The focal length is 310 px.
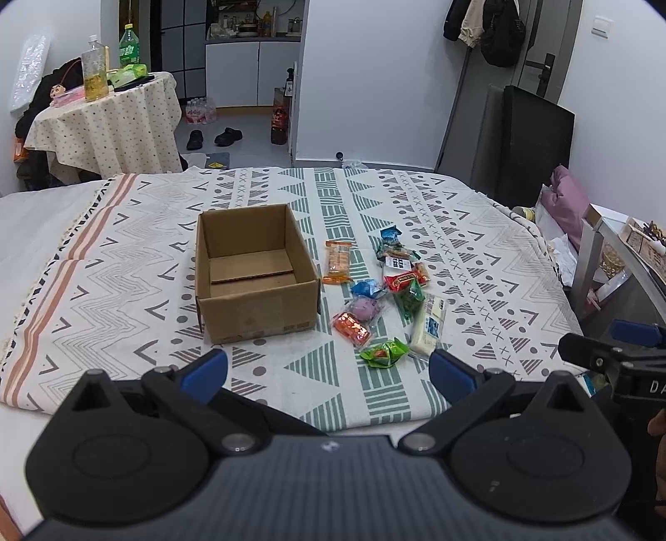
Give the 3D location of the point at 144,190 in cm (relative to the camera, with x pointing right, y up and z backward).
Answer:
(-50.0, 23.4, -71.2)

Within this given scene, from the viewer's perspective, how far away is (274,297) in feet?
1.21

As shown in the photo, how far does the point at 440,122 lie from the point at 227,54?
1.91m

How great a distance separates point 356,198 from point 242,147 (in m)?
1.58

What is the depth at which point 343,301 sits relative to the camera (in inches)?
19.71

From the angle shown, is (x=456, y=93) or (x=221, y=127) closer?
(x=456, y=93)

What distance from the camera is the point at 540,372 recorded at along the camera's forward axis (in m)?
0.41

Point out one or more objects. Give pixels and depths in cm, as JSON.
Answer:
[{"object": "empty brown cardboard box", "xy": [254, 271], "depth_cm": 51.8}, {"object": "orange pack", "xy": [336, 261], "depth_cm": 53.9}, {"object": "patterned bedspread", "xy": [124, 291], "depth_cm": 46.0}, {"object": "long white bar", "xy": [428, 328], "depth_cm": 44.0}, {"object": "green candy", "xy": [383, 353], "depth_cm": 41.3}, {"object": "red pack", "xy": [352, 328], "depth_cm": 43.9}]

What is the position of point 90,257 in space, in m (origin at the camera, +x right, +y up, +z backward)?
(-0.503, 0.041, -0.511)

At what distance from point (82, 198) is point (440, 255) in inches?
37.82

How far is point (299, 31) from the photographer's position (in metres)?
2.26

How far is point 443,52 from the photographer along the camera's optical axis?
4.317 feet

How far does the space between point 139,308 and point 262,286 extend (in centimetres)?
21.4

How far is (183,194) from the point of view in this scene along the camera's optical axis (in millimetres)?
708

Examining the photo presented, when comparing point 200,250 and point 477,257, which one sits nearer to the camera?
point 200,250

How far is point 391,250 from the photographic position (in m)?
0.57

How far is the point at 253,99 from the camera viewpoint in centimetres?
246.5
